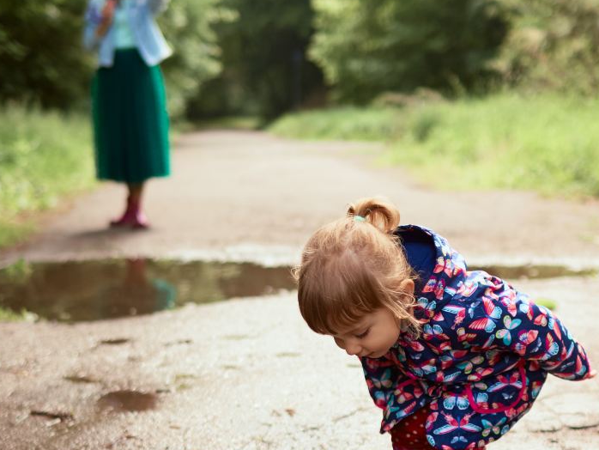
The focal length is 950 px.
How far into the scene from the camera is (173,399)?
3.71 m

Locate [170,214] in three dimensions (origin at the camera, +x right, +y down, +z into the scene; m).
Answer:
(-1.20, -0.10, 8.89)

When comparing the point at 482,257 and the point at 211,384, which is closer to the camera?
the point at 211,384

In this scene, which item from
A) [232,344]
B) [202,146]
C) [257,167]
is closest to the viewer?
[232,344]

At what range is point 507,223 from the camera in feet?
25.1

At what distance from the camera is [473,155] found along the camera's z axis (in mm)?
12217

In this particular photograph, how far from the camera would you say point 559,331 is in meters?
2.44

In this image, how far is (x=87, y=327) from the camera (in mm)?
4824

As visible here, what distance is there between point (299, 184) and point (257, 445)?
829 centimetres

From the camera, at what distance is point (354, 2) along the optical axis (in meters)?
30.3

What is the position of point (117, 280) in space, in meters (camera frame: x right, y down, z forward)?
(-1.15, 0.35, 6.03)

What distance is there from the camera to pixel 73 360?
4250 mm

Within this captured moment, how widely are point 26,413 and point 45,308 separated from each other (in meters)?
1.75

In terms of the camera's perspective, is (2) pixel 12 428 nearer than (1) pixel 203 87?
Yes

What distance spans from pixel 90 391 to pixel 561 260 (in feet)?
11.3

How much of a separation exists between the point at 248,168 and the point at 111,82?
6.49 metres

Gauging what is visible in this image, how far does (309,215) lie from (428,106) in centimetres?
878

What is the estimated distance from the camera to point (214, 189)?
11115 mm

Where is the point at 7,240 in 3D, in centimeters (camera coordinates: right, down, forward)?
(-224, 12, 736)

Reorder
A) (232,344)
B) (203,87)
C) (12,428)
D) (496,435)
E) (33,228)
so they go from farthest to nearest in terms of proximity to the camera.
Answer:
1. (203,87)
2. (33,228)
3. (232,344)
4. (12,428)
5. (496,435)

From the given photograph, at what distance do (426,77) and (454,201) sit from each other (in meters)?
18.0

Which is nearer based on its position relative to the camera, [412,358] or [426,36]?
[412,358]

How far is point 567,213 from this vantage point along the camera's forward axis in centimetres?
807
